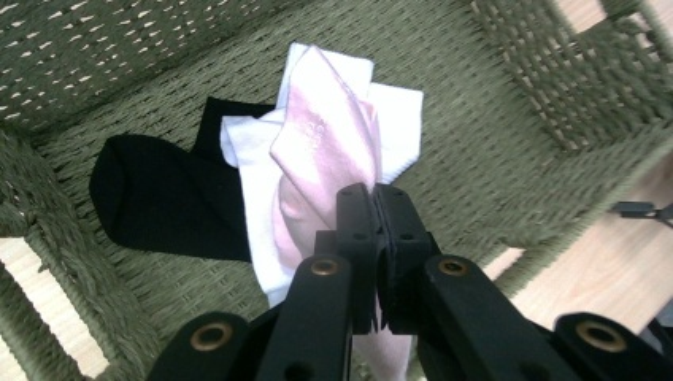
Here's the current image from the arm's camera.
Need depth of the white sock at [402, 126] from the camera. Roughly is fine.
About 29 cm.
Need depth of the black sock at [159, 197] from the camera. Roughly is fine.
About 24 cm.
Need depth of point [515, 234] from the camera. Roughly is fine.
About 23 cm.
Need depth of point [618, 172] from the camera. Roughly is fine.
About 21 cm.
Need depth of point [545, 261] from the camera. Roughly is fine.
About 18 cm.
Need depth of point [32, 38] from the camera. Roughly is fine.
About 19 cm.
